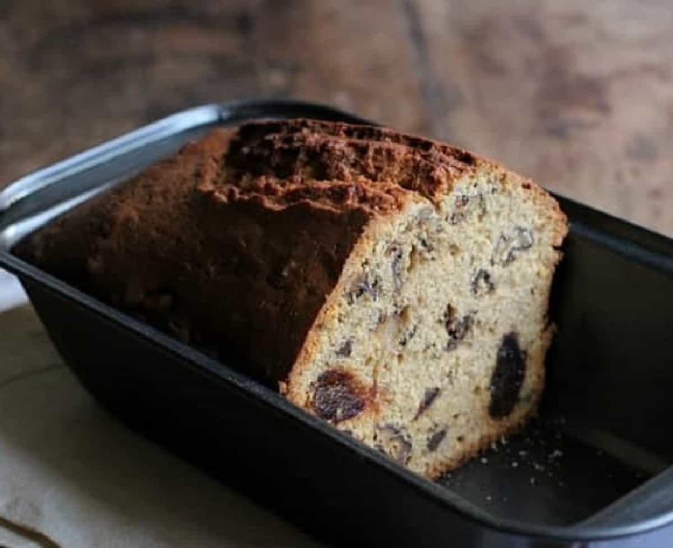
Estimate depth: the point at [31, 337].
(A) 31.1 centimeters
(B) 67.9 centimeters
(B)

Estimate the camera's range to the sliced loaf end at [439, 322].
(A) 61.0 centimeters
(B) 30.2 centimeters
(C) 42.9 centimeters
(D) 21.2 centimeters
(A)

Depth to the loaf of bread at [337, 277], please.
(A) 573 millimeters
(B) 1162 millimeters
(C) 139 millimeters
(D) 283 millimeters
(A)

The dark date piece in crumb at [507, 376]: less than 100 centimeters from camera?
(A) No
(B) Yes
(B)

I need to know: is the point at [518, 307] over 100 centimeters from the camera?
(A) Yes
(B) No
(B)

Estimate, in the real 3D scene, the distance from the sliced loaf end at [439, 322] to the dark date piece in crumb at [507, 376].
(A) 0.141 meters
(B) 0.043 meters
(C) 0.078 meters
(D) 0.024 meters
(B)

